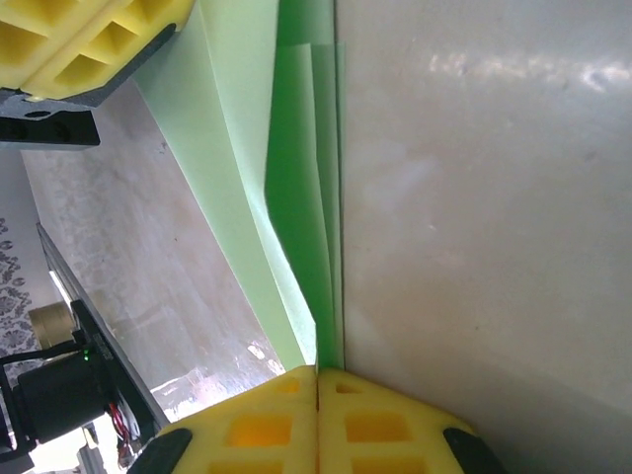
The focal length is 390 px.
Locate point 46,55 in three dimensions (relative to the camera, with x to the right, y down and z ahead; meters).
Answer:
(-0.056, -0.038, 0.079)

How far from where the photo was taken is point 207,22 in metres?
0.09

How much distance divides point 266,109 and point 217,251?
0.06 m

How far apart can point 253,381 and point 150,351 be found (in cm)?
12.9

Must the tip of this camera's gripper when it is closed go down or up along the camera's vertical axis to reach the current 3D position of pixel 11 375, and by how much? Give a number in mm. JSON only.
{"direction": "down", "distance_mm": 78}

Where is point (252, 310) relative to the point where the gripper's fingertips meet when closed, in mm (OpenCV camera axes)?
(-20, -15, 23)

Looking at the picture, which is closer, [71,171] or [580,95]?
[580,95]

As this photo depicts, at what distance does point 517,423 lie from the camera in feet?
0.20

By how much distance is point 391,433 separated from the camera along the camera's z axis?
0.229 feet

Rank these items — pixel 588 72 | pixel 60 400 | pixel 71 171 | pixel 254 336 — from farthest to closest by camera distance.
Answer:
1. pixel 60 400
2. pixel 71 171
3. pixel 254 336
4. pixel 588 72

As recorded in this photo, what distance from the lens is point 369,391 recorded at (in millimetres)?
77

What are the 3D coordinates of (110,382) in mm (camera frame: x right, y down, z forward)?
(-176, 121, 329)

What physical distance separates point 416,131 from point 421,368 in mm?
42

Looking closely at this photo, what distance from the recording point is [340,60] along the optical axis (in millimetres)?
66

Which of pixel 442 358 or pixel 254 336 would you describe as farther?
pixel 254 336

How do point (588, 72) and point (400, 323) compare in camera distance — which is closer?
point (588, 72)

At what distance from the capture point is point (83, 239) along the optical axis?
30.0cm

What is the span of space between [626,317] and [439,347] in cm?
2.8

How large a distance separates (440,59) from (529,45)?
12mm

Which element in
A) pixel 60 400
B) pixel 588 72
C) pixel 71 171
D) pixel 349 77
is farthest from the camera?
pixel 60 400

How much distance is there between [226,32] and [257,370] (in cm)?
9.7

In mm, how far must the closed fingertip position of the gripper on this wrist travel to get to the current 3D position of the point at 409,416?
30

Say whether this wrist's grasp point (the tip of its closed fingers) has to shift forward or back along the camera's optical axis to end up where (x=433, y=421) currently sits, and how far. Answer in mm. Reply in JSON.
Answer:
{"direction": "back", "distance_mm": 27}

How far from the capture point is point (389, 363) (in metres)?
0.08

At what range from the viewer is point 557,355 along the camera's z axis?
52mm

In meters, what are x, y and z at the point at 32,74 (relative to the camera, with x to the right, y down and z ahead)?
(-0.061, -0.036, 0.083)

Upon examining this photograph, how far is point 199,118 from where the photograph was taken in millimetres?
108
